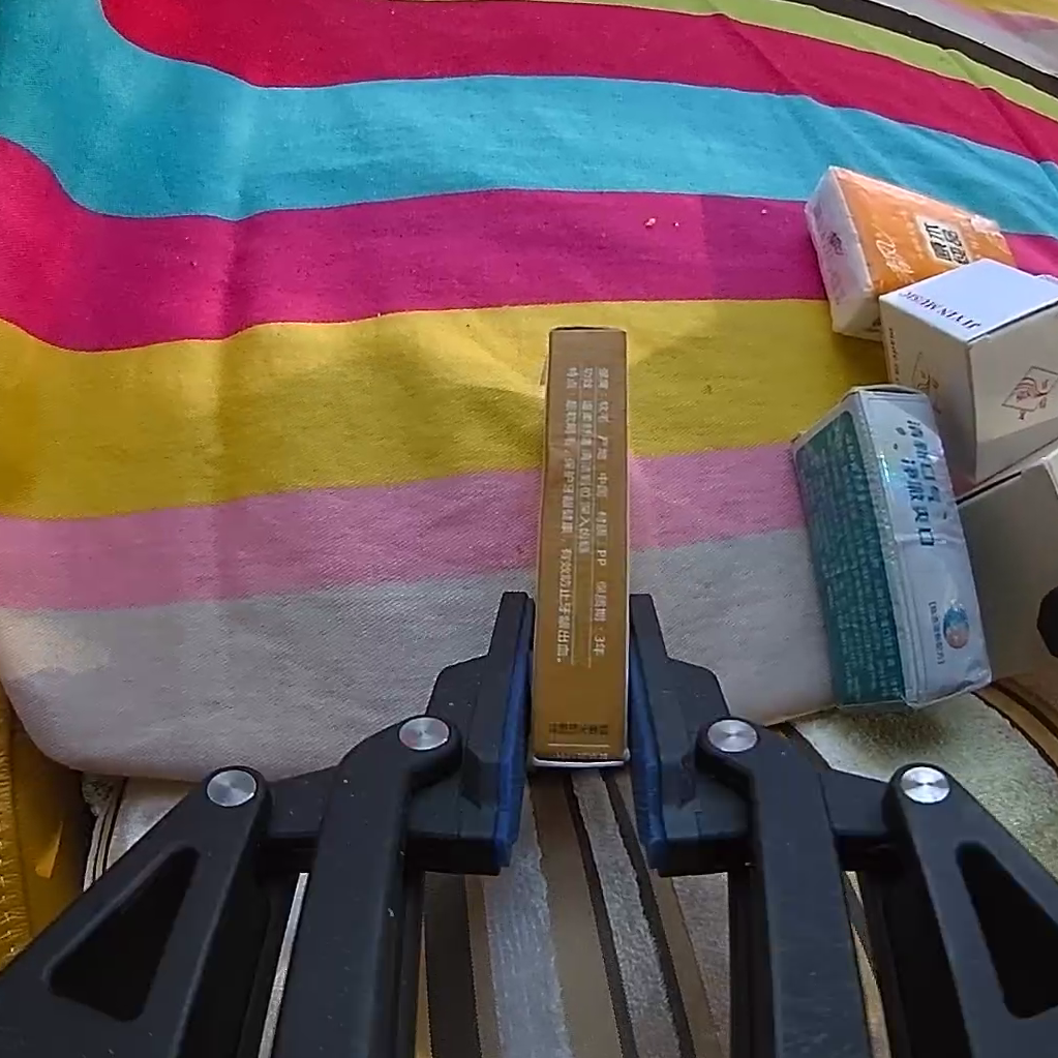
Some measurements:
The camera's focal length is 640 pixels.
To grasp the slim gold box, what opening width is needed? 14 mm
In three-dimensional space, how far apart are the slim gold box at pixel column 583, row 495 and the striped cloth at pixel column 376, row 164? 131 mm
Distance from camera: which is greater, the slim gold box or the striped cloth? the striped cloth
